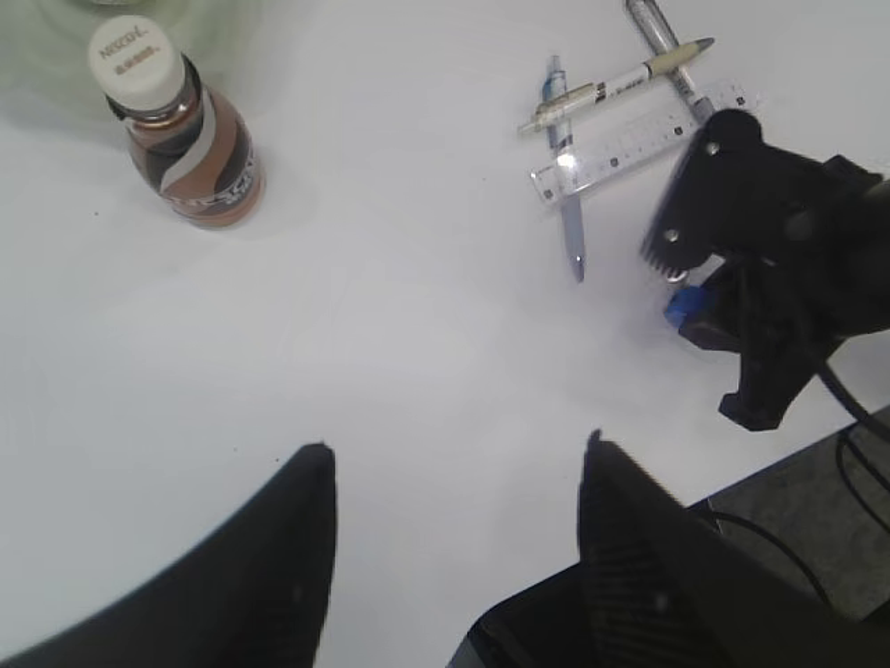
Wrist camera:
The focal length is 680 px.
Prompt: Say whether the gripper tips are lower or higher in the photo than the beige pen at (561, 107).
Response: Lower

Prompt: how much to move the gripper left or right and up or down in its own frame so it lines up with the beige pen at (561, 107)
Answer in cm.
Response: Right 6.7 centimetres; up 3.7 centimetres

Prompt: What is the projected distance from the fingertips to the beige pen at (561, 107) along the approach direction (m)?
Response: 0.349 metres

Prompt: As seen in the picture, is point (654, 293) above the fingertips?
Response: Yes

